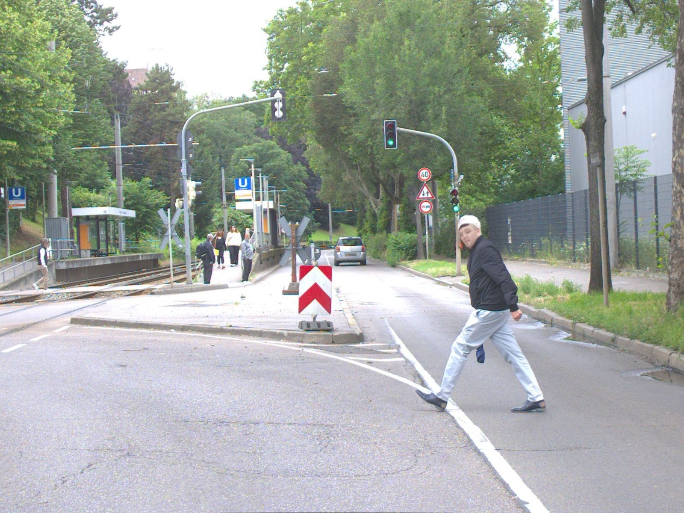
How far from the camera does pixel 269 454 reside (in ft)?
33.5

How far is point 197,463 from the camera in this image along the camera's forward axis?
9.88m

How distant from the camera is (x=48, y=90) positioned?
60173mm

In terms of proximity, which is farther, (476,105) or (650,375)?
(476,105)

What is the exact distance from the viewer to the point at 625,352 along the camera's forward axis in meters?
20.1

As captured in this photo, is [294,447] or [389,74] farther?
[389,74]

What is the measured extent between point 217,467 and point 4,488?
57.5 inches

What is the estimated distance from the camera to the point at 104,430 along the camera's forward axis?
1152 cm

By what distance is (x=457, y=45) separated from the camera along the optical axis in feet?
217

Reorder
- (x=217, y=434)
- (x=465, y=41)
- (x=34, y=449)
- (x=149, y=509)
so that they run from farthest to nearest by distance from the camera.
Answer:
1. (x=465, y=41)
2. (x=217, y=434)
3. (x=34, y=449)
4. (x=149, y=509)

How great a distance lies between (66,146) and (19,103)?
1148 centimetres

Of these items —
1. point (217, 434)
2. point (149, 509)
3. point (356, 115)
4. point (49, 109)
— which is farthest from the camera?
point (356, 115)

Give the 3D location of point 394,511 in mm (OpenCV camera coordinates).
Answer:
(292, 1417, 8195)

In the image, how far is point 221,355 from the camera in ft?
62.3

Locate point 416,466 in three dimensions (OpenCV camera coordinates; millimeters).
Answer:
(496, 1396, 9815)

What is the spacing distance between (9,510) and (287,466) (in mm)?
2105

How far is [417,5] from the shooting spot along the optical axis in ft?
222

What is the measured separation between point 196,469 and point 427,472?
1.52 meters

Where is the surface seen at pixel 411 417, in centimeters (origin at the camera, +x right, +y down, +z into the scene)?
(60, 138, 1262)

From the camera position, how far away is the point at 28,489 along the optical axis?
8903mm

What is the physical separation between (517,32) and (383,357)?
2187 inches

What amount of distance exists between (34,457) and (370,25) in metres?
68.4

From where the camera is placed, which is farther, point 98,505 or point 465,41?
point 465,41
